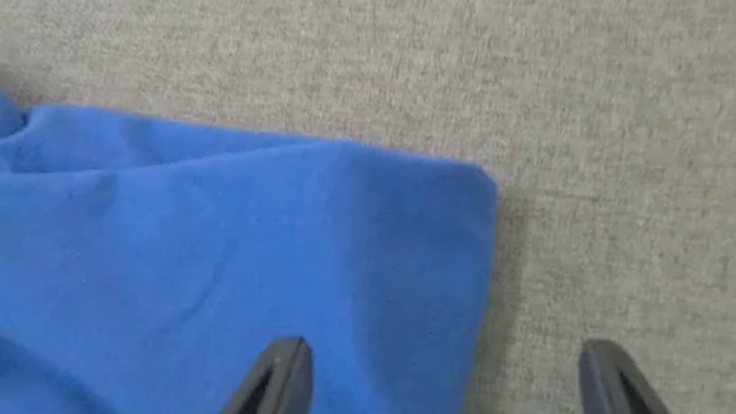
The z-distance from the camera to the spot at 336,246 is 14cm.
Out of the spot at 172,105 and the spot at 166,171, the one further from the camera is the spot at 172,105.
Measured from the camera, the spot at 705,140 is 16cm away.
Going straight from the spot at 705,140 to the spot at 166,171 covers 13cm.
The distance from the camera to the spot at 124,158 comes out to 19cm.
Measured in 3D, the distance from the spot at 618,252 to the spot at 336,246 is 7cm.
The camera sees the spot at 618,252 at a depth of 16cm.
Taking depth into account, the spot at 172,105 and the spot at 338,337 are 11cm apart.
